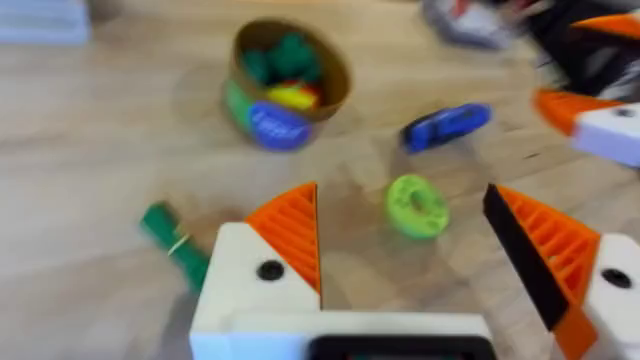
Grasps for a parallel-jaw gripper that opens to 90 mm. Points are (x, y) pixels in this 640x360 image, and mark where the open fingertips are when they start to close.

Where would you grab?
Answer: [[427, 109], [457, 150]]

